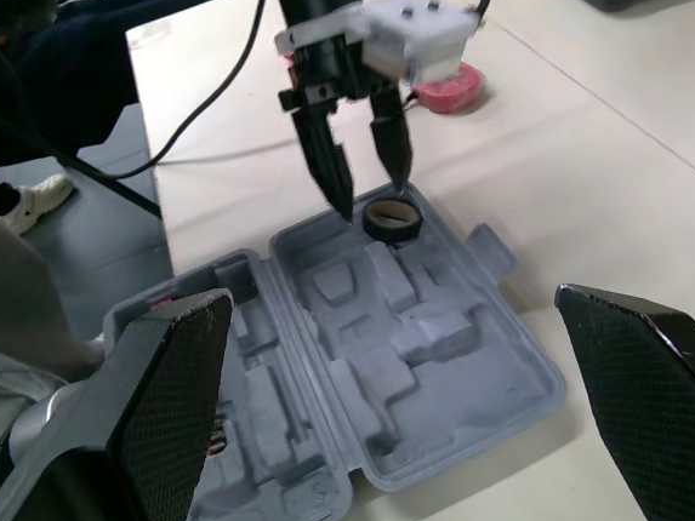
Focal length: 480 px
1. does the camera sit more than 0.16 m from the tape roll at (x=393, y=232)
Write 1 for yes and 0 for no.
1
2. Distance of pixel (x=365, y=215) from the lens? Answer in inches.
14 in.
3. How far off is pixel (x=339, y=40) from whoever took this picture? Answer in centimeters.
25 cm.
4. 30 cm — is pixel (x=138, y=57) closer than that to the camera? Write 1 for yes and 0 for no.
0
